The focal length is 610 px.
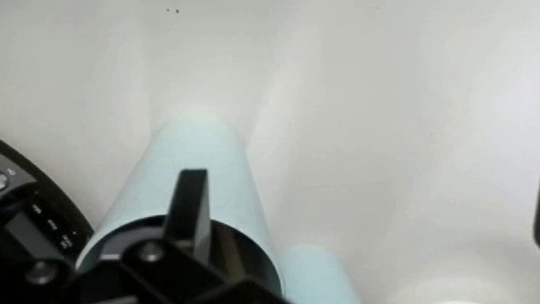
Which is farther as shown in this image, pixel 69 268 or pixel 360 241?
pixel 360 241

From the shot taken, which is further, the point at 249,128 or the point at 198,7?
the point at 249,128

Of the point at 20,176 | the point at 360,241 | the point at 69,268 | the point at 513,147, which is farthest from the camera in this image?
the point at 360,241

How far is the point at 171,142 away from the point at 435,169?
0.17 metres

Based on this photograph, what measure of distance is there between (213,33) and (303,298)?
0.16 meters

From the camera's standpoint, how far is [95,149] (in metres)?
0.36

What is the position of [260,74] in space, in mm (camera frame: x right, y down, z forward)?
(-6, -45, 348)

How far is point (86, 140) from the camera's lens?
362mm

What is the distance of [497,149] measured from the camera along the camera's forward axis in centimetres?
37.7

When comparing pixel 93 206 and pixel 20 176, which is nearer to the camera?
pixel 20 176

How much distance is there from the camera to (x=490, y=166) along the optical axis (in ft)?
1.26

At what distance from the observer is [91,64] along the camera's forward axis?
340 millimetres

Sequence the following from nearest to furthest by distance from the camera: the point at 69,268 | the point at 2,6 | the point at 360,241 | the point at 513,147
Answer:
the point at 69,268, the point at 2,6, the point at 513,147, the point at 360,241

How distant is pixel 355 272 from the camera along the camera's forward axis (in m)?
0.42

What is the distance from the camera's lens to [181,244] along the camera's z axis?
12.5 cm

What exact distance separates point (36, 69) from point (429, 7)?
0.22m

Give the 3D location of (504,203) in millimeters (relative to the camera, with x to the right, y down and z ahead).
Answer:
(150, 33, 397)

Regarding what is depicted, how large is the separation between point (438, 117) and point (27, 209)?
0.24m

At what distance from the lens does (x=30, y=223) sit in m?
0.35

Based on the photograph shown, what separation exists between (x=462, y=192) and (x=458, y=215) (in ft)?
0.06

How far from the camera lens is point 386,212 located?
39.6cm

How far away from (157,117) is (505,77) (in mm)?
204

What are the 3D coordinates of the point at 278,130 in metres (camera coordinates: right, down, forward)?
(0.005, -0.013, 0.365)
